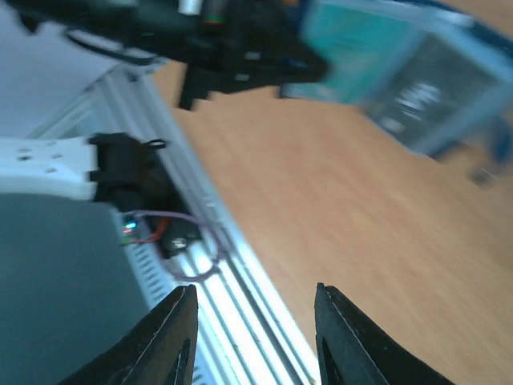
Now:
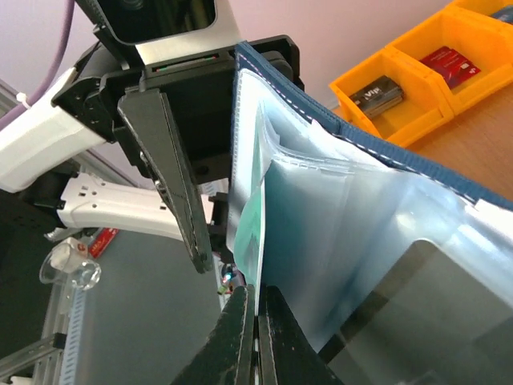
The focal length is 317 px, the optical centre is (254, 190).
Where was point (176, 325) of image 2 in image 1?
[84, 288]
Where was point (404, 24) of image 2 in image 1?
out of view
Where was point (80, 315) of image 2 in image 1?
out of view
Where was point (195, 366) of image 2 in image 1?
on the gripper
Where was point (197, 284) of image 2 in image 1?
[97, 240]
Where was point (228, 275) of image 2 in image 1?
[130, 224]
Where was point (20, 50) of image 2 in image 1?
out of view
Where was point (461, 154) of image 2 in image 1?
hidden
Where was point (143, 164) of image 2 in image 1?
moved
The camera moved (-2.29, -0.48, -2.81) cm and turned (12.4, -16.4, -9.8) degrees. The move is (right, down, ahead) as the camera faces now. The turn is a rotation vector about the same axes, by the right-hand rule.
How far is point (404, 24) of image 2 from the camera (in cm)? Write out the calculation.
In image 1: out of view, so can't triangulate
Depth: about 63.0 cm
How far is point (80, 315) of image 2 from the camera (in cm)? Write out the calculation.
In image 1: out of view, so can't triangulate
Depth: about 67.9 cm
